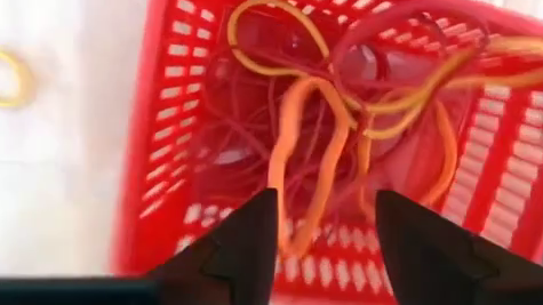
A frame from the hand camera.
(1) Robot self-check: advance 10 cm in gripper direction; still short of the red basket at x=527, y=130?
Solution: no
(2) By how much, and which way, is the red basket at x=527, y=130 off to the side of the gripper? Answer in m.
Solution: Relative to the jaws, the side-to-side position of the red basket at x=527, y=130 is 0.084 m to the right.
